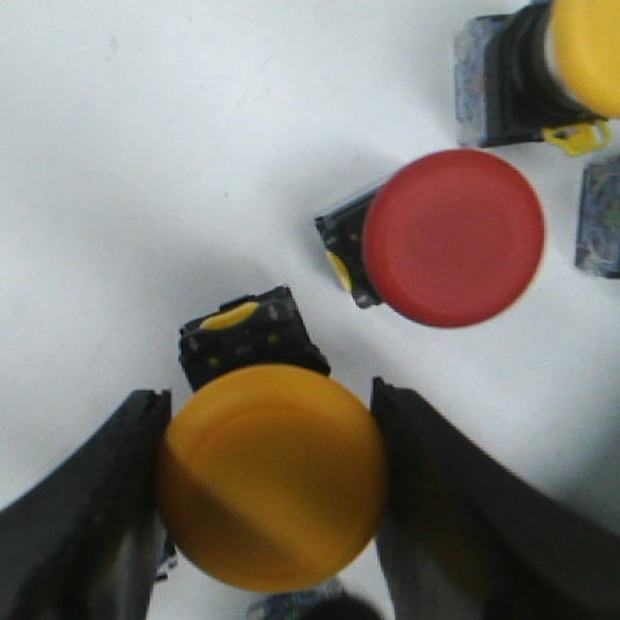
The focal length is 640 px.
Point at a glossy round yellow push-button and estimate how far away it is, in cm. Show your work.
Position in the image: (270, 492)
Edge pixels: (272, 365), (272, 591)
Size in the image = 591 - 365 = 226 px
Actual size ≈ 3.7 cm
Depth = focal length × actual size / size in the image = 640 × 3.7 / 226 = 10.5 cm
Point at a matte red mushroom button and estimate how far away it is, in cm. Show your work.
Position in the image: (451, 236)
Edge pixels: (400, 170), (487, 319)
Size in the image = √((487 - 400)² + (319 - 170)²) = 173 px
Actual size ≈ 3.7 cm
Depth = focal length × actual size / size in the image = 640 × 3.7 / 173 = 13.7 cm
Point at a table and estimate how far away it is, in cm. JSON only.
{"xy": [112, 197], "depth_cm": 20.2}
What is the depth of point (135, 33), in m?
0.196
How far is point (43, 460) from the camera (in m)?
0.210
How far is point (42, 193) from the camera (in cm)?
20.0
